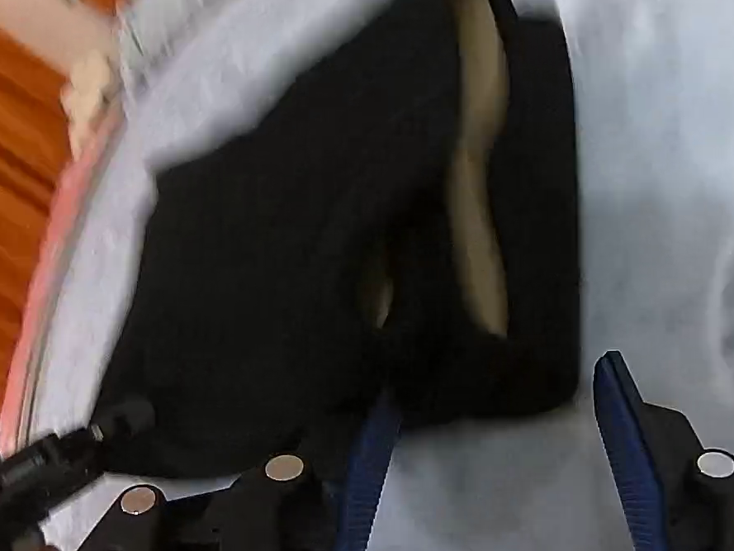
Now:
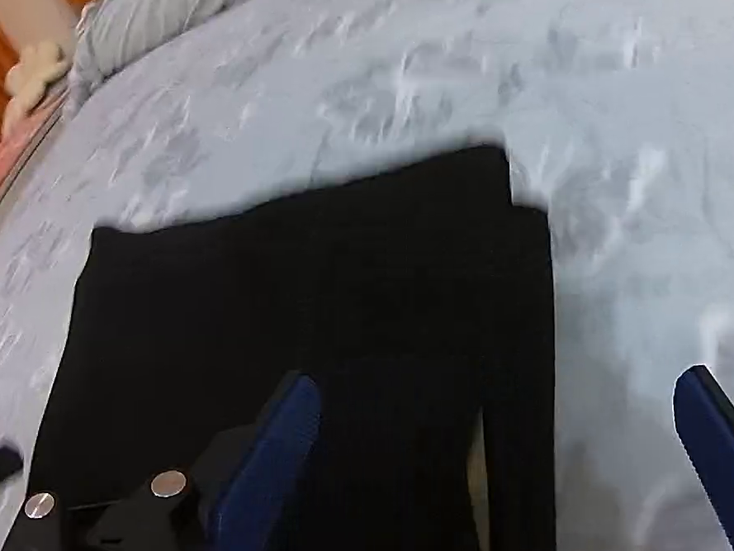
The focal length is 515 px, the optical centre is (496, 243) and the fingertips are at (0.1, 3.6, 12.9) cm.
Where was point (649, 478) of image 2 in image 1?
[717, 235]
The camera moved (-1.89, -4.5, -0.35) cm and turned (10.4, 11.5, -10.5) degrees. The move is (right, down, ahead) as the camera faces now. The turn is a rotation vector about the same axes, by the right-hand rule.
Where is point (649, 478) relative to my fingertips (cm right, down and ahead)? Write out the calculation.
Match in image 1: (717, 235)
Lens distortion: too large to triangulate
Estimated depth ≈ 15.6 cm
Right of the camera ≈ 5.2 cm
Down from the camera ≈ 8.0 cm
From the fingertips = (right, down, depth) - fingertips = (5.2, 8.0, 15.6) - (0.1, 3.6, 12.9) = (5.1, 4.4, 2.7) cm
Between the fingers? no
